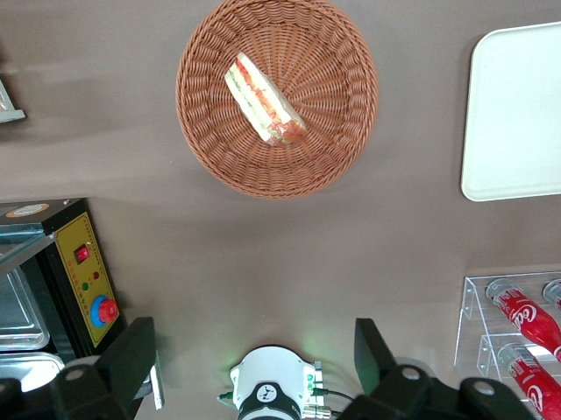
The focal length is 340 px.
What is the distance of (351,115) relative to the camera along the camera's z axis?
0.524m

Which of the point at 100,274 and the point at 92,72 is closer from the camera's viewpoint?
the point at 92,72

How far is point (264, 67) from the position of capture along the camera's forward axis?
508 millimetres

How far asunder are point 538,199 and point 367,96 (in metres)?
0.374

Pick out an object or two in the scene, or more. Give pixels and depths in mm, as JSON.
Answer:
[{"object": "reddish-brown wicker basket", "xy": [341, 131], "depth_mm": 540}, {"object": "black control box", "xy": [83, 271], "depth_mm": 591}, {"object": "sandwich", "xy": [263, 101], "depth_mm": 447}, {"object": "cream tray", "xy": [517, 114], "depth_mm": 538}]

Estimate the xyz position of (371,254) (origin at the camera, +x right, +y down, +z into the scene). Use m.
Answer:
(0.167, 0.075, 0.644)

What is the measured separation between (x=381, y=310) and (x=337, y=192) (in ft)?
0.893

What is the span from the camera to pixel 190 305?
0.703 meters

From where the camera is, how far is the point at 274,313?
0.703m

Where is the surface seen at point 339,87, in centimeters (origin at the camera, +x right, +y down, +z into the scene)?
(8.7, -19.4, 51.9)

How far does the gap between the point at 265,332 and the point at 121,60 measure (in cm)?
57.1

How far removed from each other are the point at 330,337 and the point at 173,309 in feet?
1.108

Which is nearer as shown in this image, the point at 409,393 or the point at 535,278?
the point at 409,393

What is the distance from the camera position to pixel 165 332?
2.404ft

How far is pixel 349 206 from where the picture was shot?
0.609 metres

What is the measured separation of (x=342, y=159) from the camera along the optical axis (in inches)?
20.70

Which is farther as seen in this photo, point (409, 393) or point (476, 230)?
point (476, 230)

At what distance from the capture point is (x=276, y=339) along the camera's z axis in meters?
0.730
